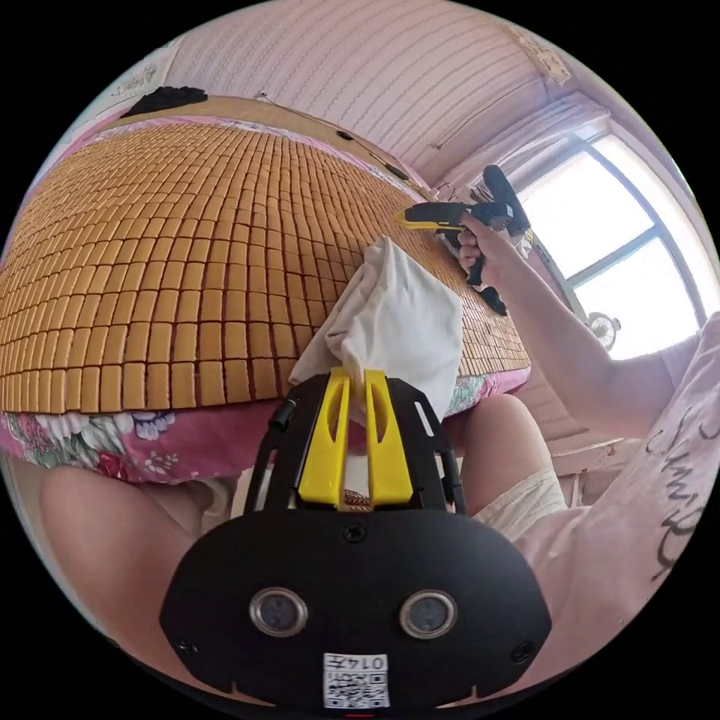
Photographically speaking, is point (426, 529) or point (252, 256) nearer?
point (426, 529)

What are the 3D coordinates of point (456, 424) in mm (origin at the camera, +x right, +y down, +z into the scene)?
(254, 153, 524)

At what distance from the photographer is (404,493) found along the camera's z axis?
0.200 ft

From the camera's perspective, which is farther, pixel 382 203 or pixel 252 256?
pixel 382 203

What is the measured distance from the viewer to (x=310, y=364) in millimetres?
224

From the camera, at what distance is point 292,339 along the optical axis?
0.234 meters

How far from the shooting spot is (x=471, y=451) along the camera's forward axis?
0.418 metres

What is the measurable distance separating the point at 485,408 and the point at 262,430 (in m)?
0.497

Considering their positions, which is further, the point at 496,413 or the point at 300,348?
the point at 496,413

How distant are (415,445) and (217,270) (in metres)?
0.274

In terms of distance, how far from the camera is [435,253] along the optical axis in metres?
0.630

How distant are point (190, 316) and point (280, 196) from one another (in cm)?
31.6

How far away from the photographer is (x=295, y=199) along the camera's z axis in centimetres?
33.5

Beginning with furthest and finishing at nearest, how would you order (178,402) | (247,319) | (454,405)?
(454,405), (247,319), (178,402)

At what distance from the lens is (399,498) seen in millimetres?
60

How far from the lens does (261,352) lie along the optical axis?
20.7cm

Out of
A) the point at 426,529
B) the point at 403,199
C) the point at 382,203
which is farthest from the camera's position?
the point at 403,199

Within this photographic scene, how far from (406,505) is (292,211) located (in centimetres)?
44.5

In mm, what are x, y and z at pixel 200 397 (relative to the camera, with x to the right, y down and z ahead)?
(-147, 27, 159)

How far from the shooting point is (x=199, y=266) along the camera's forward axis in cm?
19.0

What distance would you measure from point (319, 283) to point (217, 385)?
194 mm

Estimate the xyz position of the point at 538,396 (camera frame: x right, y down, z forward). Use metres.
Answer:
(1.420, 0.227, 1.336)

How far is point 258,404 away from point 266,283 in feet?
0.498
